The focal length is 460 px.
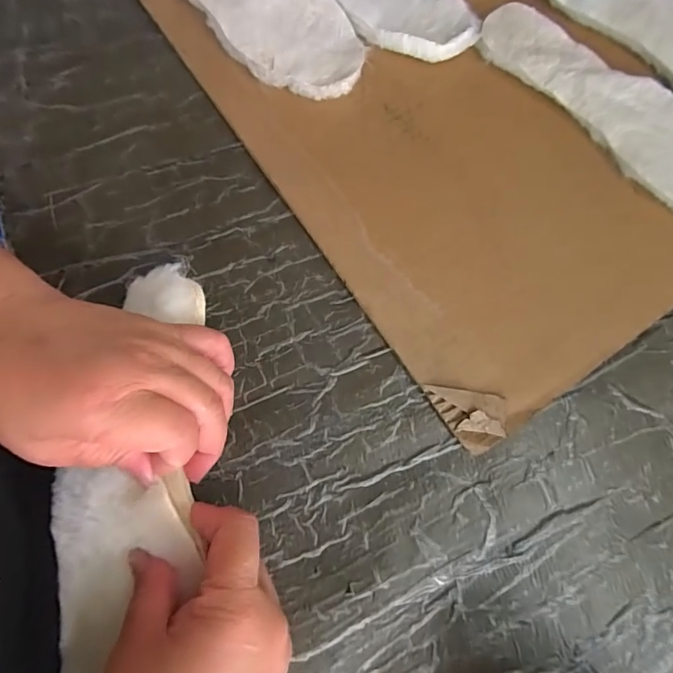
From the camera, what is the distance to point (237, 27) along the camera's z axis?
0.372 metres

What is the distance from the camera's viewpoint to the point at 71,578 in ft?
0.847

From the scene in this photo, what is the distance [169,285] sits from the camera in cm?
28.5

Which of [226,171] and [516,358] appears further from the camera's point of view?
[226,171]

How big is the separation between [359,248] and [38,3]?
368 mm

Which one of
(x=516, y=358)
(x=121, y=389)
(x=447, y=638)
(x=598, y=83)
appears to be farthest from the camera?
(x=598, y=83)

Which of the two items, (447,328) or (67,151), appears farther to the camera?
(67,151)

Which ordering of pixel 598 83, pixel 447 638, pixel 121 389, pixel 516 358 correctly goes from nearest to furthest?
pixel 121 389, pixel 447 638, pixel 516 358, pixel 598 83

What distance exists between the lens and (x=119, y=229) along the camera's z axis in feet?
1.139

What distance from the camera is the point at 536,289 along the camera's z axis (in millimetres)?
332

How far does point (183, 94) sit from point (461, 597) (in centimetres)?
42.7

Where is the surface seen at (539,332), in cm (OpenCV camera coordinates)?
(14.9, -0.4, 32.4)

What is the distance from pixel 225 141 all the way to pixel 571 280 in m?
0.297

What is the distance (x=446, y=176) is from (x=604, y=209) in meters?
0.129

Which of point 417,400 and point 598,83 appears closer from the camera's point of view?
point 417,400

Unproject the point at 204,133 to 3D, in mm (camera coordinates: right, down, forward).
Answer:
(-108, -170, 374)

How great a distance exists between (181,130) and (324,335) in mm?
211

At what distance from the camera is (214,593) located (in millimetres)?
206

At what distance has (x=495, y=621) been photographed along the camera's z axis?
280 millimetres

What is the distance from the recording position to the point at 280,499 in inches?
11.77

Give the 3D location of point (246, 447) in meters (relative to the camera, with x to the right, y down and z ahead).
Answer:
(-0.057, 0.070, 0.307)

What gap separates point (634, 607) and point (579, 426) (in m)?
0.108

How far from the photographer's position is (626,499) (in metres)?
0.297
